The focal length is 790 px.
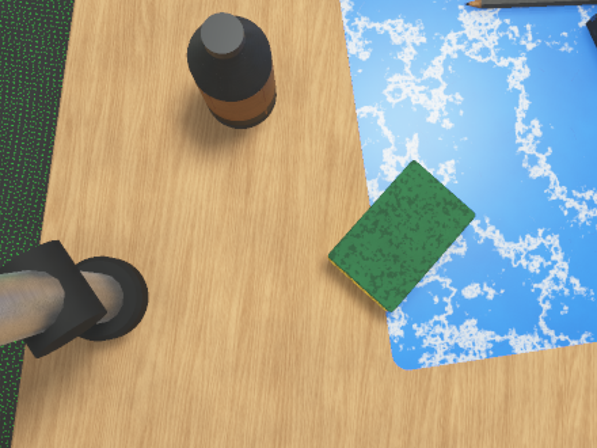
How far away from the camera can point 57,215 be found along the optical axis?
0.715 m

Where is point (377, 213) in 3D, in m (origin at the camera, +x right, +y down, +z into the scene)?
(0.068, -0.009, 0.676)

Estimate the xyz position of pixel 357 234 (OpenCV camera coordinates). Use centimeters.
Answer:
(5.0, 0.9, 67.5)

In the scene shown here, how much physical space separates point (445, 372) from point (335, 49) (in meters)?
0.308

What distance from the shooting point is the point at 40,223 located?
5.078ft

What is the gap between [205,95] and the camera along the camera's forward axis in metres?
0.631

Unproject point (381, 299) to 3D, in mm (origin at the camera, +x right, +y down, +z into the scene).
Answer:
(70, 63, 670)

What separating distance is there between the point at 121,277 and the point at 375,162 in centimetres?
24.2

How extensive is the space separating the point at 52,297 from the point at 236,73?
20.6cm

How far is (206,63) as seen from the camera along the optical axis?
0.582 meters

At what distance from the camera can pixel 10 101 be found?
1570 mm

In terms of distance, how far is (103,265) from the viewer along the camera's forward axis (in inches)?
26.60

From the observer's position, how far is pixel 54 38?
1581 millimetres

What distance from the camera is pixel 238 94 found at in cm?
60.2

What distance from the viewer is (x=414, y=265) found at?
2.205ft

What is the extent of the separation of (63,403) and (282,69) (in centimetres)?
35.0
